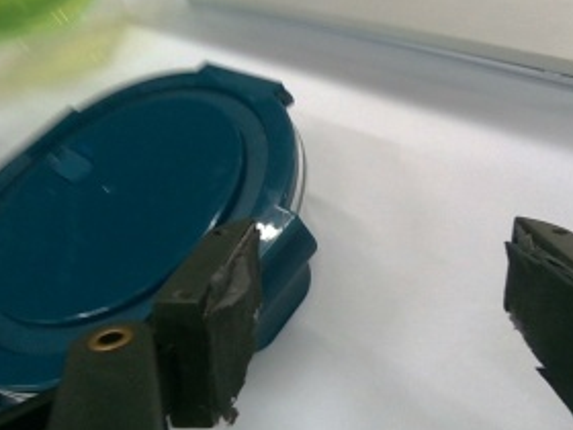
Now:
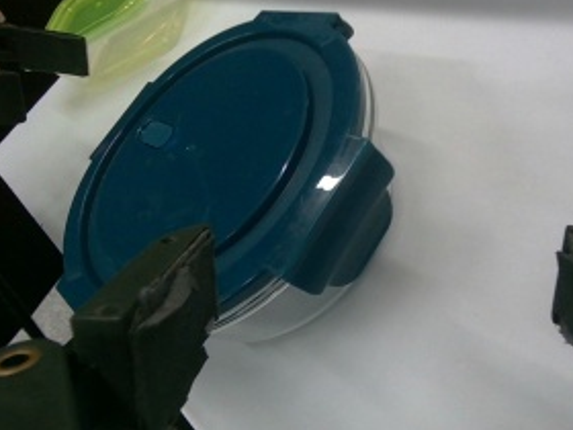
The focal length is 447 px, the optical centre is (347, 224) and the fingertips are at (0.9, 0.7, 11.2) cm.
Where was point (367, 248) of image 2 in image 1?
[282, 317]
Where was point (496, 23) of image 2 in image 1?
[421, 111]
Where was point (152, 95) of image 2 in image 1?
[73, 123]
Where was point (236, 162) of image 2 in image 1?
[159, 212]
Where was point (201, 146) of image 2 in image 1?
[122, 189]
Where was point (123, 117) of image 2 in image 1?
[34, 138]
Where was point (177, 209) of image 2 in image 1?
[85, 252]
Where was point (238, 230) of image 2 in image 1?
[152, 285]
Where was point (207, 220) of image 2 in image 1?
[118, 269]
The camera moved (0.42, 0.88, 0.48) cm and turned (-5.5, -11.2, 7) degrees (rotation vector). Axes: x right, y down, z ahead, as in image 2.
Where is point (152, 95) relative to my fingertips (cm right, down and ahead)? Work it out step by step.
Same point in image 1: (73, 123)
Lens distortion: small
With the camera's turn undone = (73, 123) rotated by (5.5, 11.2, -7) degrees = (165, 116)
Parallax in y = 116 − 95 = 21 px
Pixels from centre = 116 − 224 = -108 px
Depth = (focal length × move down − pixels from centre × move ahead) / parallax = (447 × 0.88 − (-108) × 0.48) / 21 = (393.36 − (-51.84)) / 21 = 445.2 / 21 = 21.2 cm
Right of the camera = (x − centre x) × depth / focal length = (152 − 347) × 21.2 / 447 = -9.2 cm
Down from the camera = (y − centre y) × depth / focal length = (95 − 224) × 21.2 / 447 = -6.1 cm
From the fingertips = (right, down, depth) − fingertips = (-9.2, -6.1, 21.2) − (0.9, 0.7, 11.2) = (-10.1, -6.8, 10.0) cm
Between the fingers? no
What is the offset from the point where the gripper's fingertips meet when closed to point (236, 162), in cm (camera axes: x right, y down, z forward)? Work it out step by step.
Same point in image 1: (159, 212)
Lens distortion: small
With the camera's turn undone = (159, 212) rotated by (5.5, 11.2, -7) degrees = (252, 187)
Parallax in y = 187 − 162 = 25 px
Pixels from centre = 187 − 224 = -37 px
Depth = (focal length × move down − pixels from centre × move ahead) / parallax = (447 × 0.88 − (-37) × 0.48) / 25 = (393.36 − (-17.76)) / 25 = 411.12 / 25 = 16.4 cm
Right of the camera = (x − centre x) × depth / focal length = (236 − 347) × 16.4 / 447 = -4.1 cm
Down from the camera = (y − centre y) × depth / focal length = (162 − 224) × 16.4 / 447 = -2.3 cm
From the fingertips = (right, down, depth) − fingertips = (-4.1, -2.3, 16.4) − (0.9, 0.7, 11.2) = (-5.0, -3.0, 5.2) cm
Between the fingers? no
